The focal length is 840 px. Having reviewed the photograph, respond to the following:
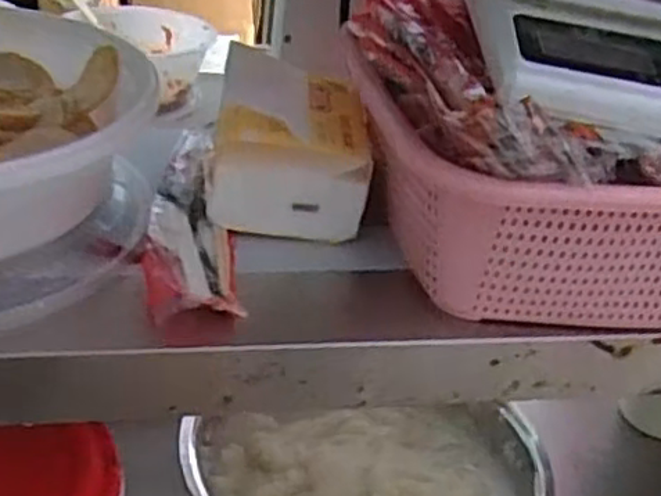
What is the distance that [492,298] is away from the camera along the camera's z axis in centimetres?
43.8

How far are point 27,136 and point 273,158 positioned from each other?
132 millimetres

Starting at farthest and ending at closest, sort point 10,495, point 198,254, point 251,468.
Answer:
point 251,468 > point 10,495 > point 198,254

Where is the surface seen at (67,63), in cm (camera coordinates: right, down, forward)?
(-16.7, -11.7, 52.8)

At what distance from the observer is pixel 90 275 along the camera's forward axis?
445 millimetres

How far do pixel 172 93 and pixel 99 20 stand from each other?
0.507 feet

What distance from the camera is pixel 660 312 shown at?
0.457 metres

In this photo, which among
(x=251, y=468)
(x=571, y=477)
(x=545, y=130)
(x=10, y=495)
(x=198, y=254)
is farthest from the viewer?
(x=571, y=477)

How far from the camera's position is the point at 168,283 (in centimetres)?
41.7

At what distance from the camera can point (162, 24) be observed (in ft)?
3.119

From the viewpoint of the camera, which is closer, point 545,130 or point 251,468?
point 545,130

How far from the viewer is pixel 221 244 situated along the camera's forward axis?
0.471m

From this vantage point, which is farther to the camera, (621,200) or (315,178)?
(315,178)

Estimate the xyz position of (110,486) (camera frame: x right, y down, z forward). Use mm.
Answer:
(-137, 148, 518)

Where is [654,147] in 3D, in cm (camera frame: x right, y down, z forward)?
(14.7, -4.6, 39.0)

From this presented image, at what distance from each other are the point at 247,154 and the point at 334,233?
0.229ft

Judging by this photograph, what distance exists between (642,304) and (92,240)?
29.5 centimetres

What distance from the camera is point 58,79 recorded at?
1.716ft

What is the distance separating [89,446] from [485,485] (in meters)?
0.318

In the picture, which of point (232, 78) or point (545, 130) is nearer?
point (545, 130)

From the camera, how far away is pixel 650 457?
879 millimetres

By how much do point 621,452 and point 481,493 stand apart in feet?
0.903

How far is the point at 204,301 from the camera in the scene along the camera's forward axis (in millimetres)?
408
